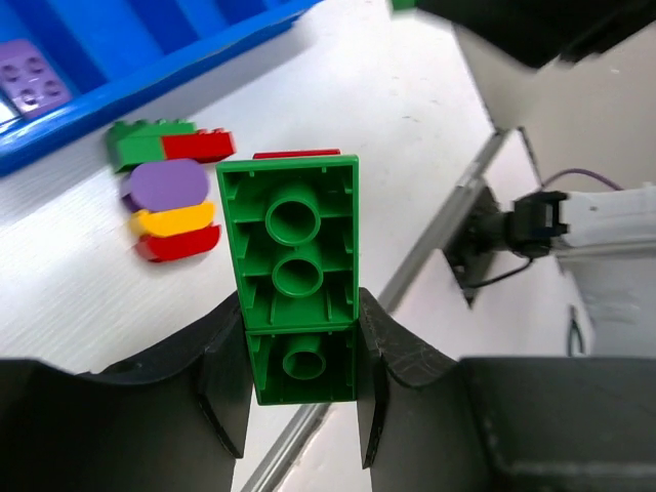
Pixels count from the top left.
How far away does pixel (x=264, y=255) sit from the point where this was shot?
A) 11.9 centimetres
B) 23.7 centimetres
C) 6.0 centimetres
A
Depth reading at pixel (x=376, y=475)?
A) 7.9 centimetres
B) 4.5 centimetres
A
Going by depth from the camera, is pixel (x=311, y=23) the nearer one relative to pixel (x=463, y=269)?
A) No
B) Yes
B
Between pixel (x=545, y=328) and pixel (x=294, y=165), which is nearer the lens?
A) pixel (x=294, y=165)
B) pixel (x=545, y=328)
A
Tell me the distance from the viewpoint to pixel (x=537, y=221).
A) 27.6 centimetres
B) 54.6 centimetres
B
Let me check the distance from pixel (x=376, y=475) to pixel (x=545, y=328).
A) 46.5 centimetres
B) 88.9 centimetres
B
